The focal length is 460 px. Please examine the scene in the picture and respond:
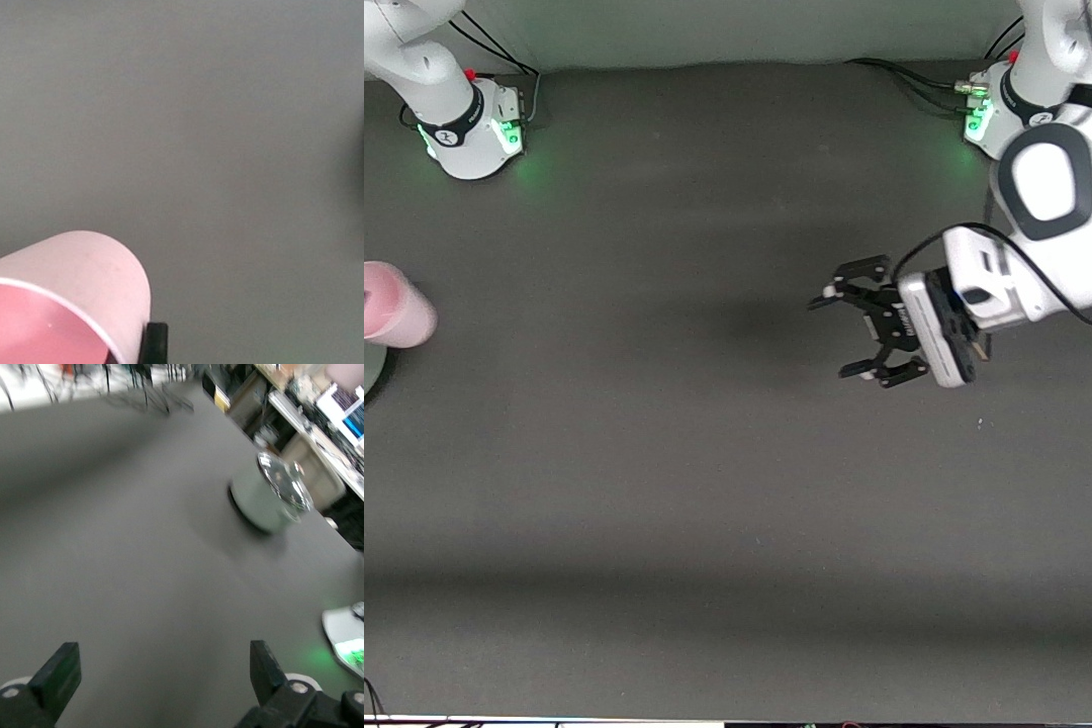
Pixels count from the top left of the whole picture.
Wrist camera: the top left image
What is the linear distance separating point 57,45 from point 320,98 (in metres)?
0.332

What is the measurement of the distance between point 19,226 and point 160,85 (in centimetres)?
27.4

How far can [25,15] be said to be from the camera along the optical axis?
0.552 metres

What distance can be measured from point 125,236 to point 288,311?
0.263 metres

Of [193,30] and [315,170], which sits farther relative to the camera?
[315,170]

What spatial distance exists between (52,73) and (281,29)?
285mm

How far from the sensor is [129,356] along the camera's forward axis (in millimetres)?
128

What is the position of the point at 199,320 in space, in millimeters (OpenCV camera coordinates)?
(26, 205, 680)

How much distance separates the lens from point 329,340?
694mm

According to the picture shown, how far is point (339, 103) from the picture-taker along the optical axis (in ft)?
1.938

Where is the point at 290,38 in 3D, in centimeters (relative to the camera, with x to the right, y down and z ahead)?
(13.1, -17.3, 56.7)

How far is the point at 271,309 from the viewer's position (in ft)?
2.219

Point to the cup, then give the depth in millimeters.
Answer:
[3, 323], 206 millimeters

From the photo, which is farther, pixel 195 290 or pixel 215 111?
pixel 195 290

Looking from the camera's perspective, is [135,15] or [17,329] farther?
[135,15]

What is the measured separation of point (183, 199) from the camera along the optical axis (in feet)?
2.050

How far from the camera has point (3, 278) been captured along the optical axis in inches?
5.75

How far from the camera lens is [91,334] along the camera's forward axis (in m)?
0.217
